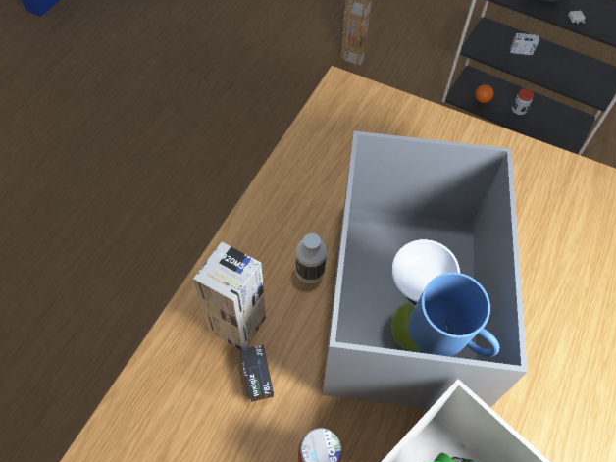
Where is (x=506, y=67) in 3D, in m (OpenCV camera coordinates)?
(0.739, -0.609, 2.210)

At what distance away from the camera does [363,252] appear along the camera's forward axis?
111.5cm

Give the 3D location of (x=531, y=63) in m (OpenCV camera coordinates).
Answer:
(0.835, -0.627, 2.224)

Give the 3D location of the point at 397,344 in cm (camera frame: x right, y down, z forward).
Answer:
(15.4, 19.5, 102.0)

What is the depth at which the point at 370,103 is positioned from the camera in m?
1.322

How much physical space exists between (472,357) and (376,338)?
0.165 metres

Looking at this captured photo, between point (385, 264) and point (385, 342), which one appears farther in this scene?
point (385, 264)

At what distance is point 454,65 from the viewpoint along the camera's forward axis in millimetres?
2299

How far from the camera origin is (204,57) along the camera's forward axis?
8.459ft

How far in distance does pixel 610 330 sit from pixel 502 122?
59.48 inches

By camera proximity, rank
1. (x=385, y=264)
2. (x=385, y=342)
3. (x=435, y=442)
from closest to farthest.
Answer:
(x=435, y=442)
(x=385, y=342)
(x=385, y=264)

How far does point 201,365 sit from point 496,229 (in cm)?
54.0

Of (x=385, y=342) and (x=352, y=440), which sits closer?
(x=352, y=440)

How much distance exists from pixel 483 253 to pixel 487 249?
0.082ft

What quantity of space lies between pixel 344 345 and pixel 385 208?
0.425 meters

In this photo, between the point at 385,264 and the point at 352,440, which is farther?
the point at 385,264

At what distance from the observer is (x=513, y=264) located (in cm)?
86.5

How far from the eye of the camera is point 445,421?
0.931 m

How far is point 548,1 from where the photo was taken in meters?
2.021

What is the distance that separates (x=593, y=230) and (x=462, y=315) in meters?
0.444

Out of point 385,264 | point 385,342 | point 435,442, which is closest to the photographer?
point 435,442

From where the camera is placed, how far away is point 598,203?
46.91 inches

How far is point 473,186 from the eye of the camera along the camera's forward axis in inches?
41.77
